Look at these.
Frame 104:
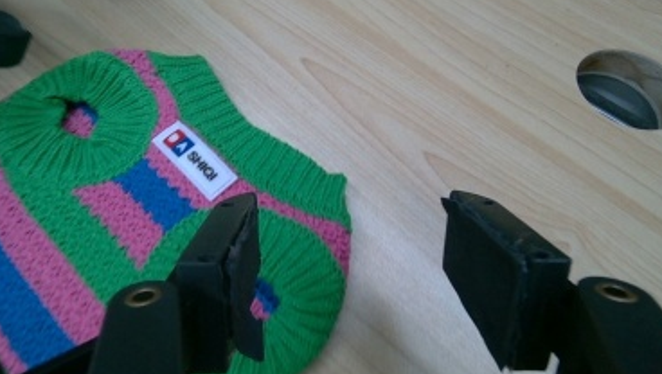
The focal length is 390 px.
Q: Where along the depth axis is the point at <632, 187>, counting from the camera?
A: 6.6 in
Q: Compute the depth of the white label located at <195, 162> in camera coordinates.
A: 6.0 in
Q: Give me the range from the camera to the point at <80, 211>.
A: 5.7 in
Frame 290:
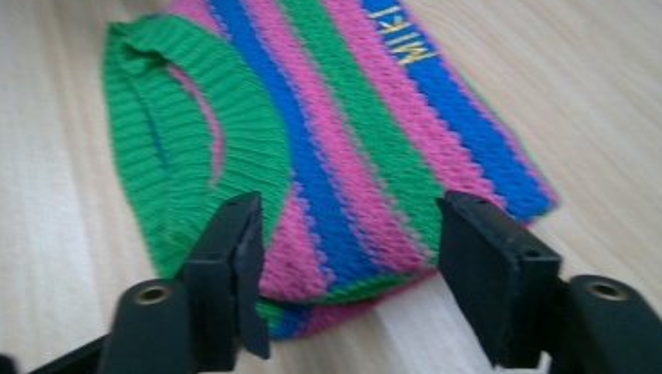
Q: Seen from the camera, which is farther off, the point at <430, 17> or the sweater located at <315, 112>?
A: The point at <430, 17>
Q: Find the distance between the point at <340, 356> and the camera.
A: 4.9 in
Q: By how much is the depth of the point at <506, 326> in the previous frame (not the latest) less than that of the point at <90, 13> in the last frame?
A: 4.5 in
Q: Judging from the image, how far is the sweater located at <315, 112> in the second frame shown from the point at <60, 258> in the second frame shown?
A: 4.0 in
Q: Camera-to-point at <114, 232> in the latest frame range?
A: 5.3 in
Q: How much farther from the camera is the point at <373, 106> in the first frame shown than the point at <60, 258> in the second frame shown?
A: 2.1 in
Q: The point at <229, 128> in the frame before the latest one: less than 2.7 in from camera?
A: No
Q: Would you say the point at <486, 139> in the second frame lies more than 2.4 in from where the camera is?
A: Yes
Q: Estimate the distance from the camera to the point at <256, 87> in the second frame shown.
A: 6.1 in
